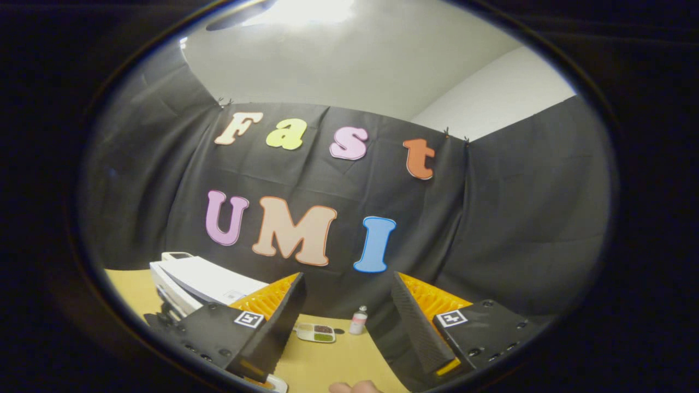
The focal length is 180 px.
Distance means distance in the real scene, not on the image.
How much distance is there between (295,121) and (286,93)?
174.4cm

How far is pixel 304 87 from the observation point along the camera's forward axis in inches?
75.21

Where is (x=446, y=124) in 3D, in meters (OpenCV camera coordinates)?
(0.991, -0.885, 1.450)

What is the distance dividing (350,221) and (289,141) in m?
0.601

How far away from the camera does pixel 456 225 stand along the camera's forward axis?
2.706 feet

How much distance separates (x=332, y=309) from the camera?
0.717 meters

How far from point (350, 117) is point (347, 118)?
2.2 cm

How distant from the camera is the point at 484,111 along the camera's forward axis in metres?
0.956

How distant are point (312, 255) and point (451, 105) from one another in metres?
2.093

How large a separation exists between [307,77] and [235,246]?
7.711 feet

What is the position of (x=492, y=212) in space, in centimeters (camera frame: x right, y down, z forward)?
(67.7, 6.5, 63.2)

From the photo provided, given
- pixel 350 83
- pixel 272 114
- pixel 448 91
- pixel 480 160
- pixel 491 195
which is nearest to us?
pixel 491 195

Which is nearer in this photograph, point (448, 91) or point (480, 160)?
point (480, 160)

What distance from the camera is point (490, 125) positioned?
0.885m

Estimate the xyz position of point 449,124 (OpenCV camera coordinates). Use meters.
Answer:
(0.988, -0.852, 1.396)

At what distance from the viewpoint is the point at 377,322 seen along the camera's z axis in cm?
73.0

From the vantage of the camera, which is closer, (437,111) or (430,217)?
(430,217)

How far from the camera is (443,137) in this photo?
0.994 metres

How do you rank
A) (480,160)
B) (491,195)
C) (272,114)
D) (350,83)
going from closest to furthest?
(491,195)
(480,160)
(272,114)
(350,83)

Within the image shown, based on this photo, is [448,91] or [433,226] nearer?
[433,226]

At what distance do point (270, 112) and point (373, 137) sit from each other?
0.703 meters

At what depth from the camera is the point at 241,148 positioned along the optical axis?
2.780 ft

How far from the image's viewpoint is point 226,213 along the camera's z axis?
754 millimetres
